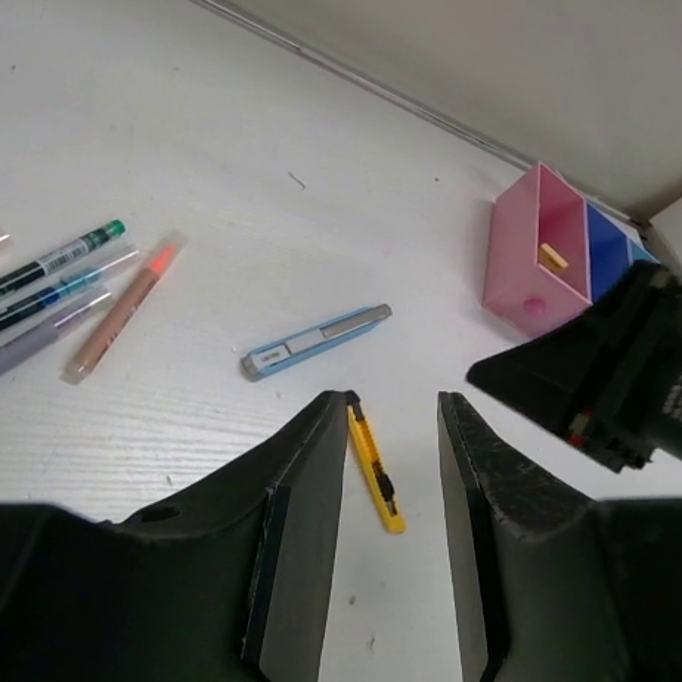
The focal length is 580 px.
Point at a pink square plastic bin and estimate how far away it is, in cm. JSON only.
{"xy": [512, 293], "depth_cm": 54.2}
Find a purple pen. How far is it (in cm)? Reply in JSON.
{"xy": [59, 324], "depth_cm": 31.2}
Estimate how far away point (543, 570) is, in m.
0.047
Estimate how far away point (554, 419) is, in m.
0.292
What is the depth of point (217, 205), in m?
0.418
